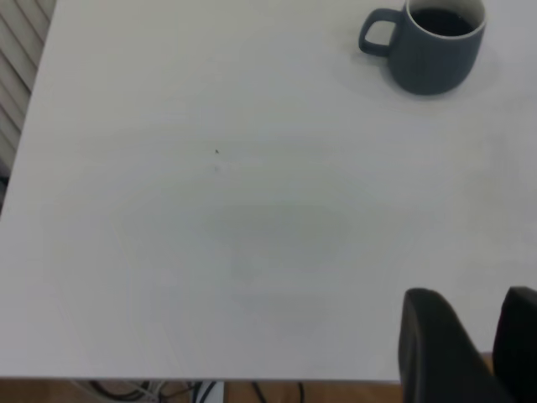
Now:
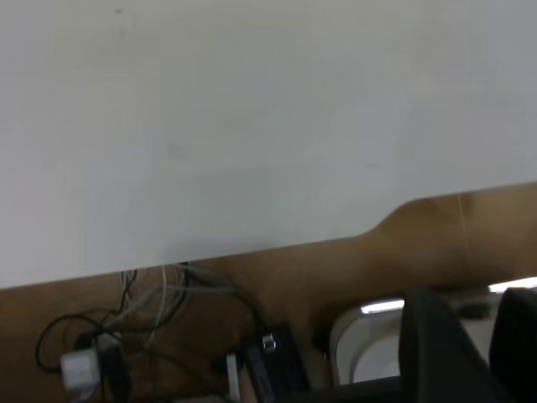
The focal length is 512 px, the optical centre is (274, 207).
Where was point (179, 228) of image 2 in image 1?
[229, 341]
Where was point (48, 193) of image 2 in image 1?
[116, 290]
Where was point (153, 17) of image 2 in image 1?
[242, 159]
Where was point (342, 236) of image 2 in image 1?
[393, 376]
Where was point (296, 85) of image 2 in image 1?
[358, 227]
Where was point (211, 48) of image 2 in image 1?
[287, 188]
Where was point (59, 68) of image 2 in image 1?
[155, 188]
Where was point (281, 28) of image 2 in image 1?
[349, 180]
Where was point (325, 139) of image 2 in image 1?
[381, 278]
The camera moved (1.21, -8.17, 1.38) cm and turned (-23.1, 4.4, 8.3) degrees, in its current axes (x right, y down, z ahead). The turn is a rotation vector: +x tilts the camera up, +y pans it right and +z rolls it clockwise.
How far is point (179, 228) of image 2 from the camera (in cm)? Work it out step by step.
Match in image 1: (229, 341)
Lens distortion: small
Without the rotation = (229, 341) rotated by (23.1, -4.4, -8.3) degrees = (195, 140)
Parallax in y = 140 - 228 = -88 px
Pixels from centre = 140 - 207 = -67 px
Depth = (focal length · move down - pixels from centre · move ahead) / parallax = (512 · (-8.17) - (-67) · 1.38) / (-88) = (-4183.04 - (-92.46)) / (-88) = -4090.58 / (-88) = 46.5 cm
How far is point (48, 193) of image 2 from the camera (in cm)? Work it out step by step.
Match in image 1: (116, 290)
Lens distortion: small
Without the rotation = (116, 290) rotated by (23.1, -4.4, -8.3) degrees = (69, 107)
Parallax in y = 107 - 193 = -86 px
Pixels from centre = 107 - 207 = -100 px
Depth = (focal length · move down - pixels from centre · move ahead) / parallax = (512 · (-8.17) - (-100) · 1.38) / (-86) = (-4183.04 - (-138)) / (-86) = -4045.04 / (-86) = 47.0 cm
